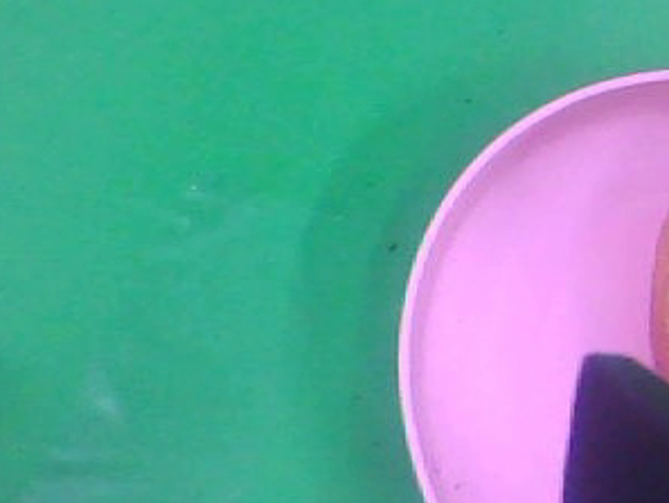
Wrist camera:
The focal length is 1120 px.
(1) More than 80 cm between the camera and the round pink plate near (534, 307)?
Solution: no
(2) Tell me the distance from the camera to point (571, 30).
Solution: 40.5 cm
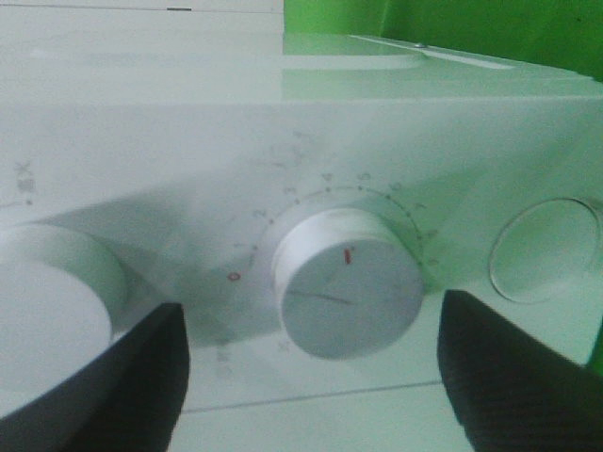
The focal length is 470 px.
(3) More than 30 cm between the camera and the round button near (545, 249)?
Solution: no
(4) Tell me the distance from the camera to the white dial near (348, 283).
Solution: 11.0 cm
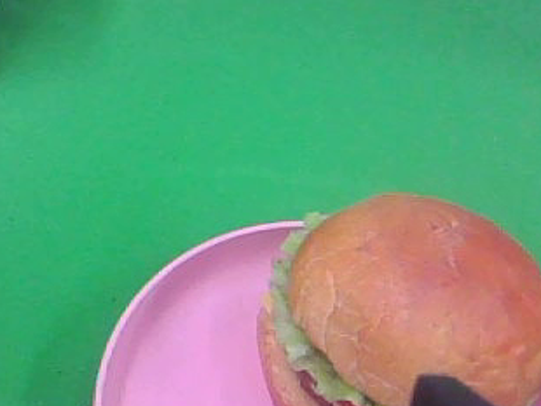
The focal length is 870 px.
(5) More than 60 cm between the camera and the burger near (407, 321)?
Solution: no
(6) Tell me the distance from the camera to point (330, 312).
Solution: 33.4 cm
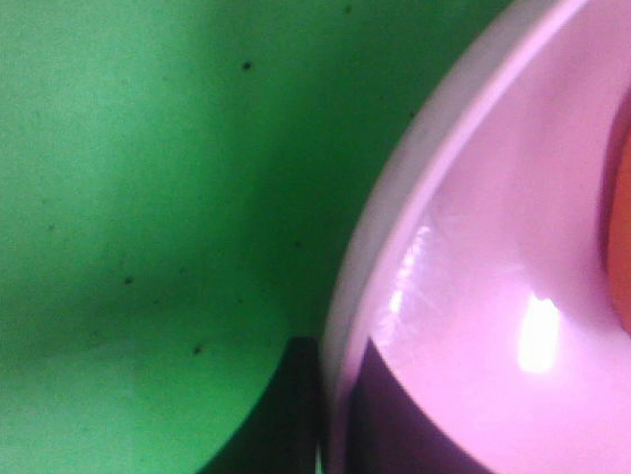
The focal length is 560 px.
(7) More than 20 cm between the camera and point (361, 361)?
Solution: no
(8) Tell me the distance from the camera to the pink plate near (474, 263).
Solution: 12.1 cm
